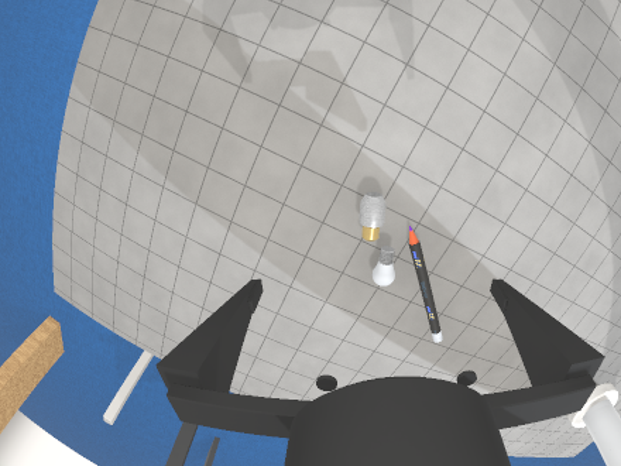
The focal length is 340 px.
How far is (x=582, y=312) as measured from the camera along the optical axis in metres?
0.28

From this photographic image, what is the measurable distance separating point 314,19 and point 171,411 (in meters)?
2.37

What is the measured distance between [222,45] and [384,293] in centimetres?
24.9

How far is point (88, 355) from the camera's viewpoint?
182.3 centimetres

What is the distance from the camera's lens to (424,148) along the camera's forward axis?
239mm

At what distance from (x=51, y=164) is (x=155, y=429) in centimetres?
194.6

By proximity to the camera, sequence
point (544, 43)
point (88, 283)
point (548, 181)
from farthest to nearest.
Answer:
point (88, 283)
point (548, 181)
point (544, 43)

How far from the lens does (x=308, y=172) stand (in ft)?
0.85

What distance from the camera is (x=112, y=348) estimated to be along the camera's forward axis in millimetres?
1733

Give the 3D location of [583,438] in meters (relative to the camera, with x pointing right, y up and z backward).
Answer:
(0.488, -0.403, -0.396)

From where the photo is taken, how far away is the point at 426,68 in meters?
0.21

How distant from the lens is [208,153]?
0.858ft

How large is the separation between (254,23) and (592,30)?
0.28m

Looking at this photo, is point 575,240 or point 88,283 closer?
point 575,240

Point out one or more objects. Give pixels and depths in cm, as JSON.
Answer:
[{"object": "plug", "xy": [371, 215], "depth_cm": 24.5}, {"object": "pen", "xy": [425, 285], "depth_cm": 27.6}, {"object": "bulb", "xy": [384, 267], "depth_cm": 26.6}]

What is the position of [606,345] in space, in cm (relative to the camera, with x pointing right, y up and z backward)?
(37.7, -15.7, -30.0)

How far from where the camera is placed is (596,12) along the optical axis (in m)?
0.16

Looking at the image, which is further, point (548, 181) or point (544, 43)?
point (548, 181)
